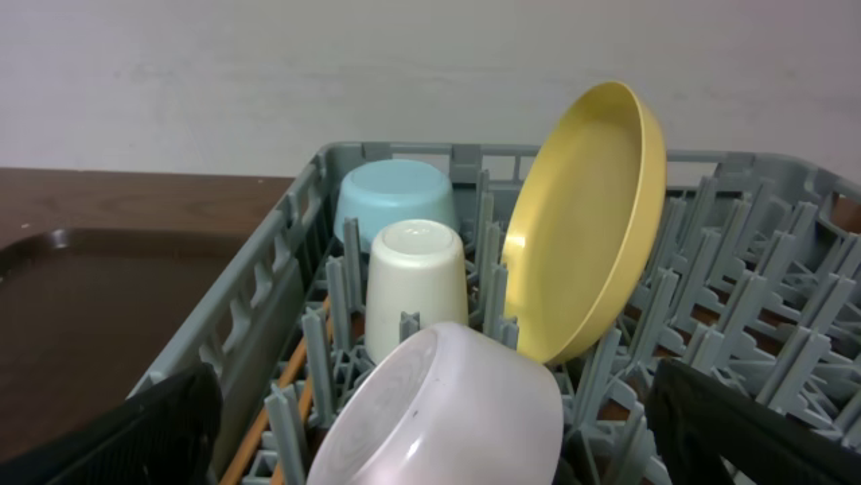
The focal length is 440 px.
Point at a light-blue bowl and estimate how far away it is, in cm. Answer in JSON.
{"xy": [396, 190], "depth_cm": 36.5}
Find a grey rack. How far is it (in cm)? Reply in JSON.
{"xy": [745, 298], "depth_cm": 28.3}
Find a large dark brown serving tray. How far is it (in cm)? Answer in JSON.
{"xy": [102, 287], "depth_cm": 40.2}
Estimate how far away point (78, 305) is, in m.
0.381
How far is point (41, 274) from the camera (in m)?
0.420
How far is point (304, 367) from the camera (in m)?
0.306
